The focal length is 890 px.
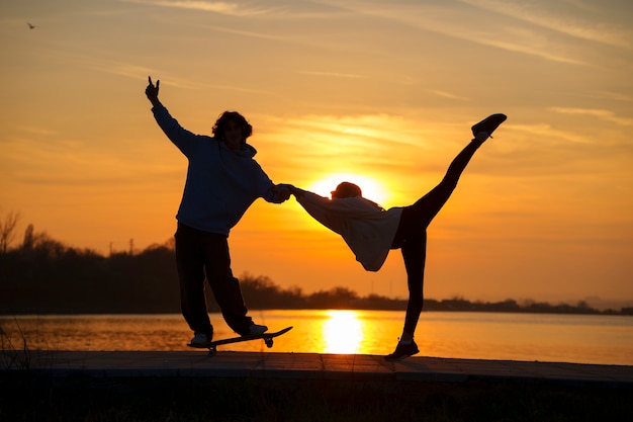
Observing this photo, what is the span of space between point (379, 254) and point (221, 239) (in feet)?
5.34

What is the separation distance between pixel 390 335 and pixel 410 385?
135 feet

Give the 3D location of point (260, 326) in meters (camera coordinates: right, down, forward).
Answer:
(-0.58, 1.18, 9.12)

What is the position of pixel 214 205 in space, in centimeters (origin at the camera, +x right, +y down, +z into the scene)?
(-104, -5, 907)

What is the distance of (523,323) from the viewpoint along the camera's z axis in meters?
77.6

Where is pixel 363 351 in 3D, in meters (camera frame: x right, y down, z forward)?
(1.53, 4.58, 28.98)

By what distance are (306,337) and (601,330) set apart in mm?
22347

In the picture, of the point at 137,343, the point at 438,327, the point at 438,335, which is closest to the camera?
the point at 137,343

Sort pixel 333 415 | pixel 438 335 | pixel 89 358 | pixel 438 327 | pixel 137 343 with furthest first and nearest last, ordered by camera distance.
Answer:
pixel 438 327, pixel 438 335, pixel 137 343, pixel 89 358, pixel 333 415

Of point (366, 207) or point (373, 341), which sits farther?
point (373, 341)

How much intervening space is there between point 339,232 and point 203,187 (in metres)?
1.51

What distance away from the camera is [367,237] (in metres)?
9.12

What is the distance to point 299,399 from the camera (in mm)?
6969

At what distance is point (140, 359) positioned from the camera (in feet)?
27.2

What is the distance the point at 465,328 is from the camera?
61469 mm

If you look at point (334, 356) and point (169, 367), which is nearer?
point (169, 367)

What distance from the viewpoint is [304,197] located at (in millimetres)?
9414

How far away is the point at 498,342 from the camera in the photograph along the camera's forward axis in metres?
39.4

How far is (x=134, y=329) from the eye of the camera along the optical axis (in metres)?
50.8

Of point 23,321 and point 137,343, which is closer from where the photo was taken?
point 137,343

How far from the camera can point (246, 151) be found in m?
9.29

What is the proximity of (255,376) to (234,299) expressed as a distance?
2.11 meters

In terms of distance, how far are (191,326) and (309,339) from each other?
3212 centimetres
